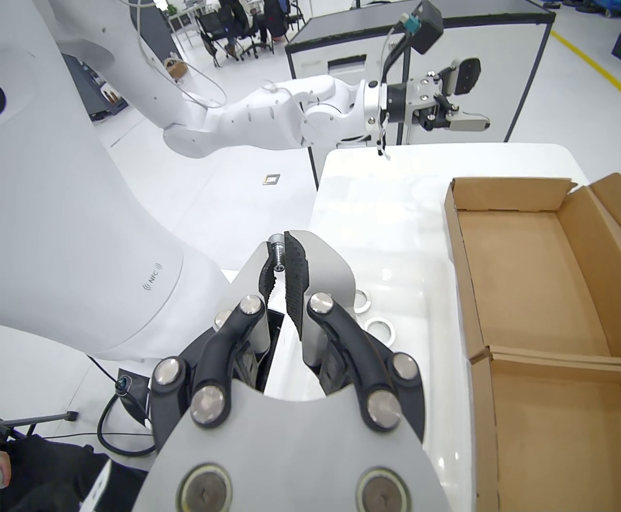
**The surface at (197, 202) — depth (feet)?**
6.1 feet

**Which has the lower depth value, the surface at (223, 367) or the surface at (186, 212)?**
the surface at (223, 367)

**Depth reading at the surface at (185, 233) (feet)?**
5.4 feet

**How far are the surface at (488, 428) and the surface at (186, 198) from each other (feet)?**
7.0 feet

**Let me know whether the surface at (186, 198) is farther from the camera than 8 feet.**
no

